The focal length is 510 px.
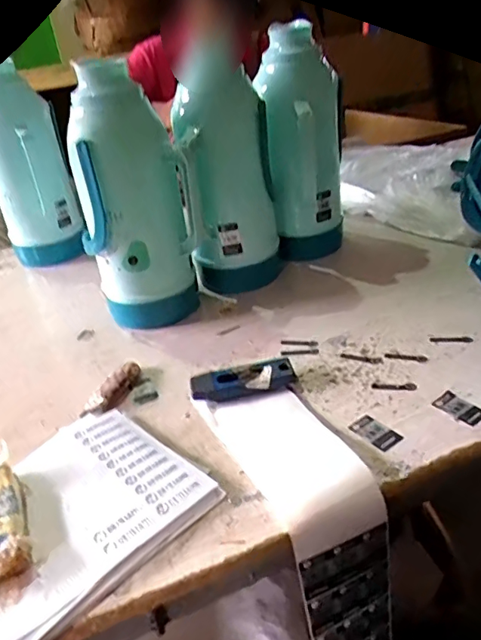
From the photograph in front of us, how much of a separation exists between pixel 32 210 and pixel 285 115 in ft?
1.84

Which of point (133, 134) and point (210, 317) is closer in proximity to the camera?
point (133, 134)

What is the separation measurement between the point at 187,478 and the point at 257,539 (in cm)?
10.2

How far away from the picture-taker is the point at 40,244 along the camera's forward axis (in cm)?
112.4

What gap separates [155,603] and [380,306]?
0.54m

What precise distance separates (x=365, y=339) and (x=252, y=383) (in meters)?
0.20

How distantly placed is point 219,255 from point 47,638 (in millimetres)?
627

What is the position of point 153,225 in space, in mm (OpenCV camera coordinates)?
(-137, -149, 808)

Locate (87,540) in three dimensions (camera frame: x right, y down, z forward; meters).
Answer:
(-0.142, 0.206, 0.476)

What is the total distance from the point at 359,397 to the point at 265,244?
43.7 centimetres

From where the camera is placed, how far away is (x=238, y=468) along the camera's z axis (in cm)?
55.6

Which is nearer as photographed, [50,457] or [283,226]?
[50,457]

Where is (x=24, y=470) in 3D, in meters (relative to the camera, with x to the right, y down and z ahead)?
(-0.244, 0.170, 0.578)

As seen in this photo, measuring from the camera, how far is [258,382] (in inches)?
25.88

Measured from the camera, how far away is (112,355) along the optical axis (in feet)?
2.62

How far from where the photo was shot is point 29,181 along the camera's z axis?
101.8cm

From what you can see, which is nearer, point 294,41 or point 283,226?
point 294,41

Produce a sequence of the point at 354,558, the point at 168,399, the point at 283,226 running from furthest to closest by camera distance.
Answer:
the point at 283,226 > the point at 168,399 > the point at 354,558

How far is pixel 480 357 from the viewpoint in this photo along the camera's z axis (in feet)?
2.21

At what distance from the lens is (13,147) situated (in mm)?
995

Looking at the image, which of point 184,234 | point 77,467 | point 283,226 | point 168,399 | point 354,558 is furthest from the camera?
point 283,226

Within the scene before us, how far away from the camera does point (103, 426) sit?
0.63 metres

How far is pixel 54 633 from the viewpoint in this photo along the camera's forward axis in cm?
41.5
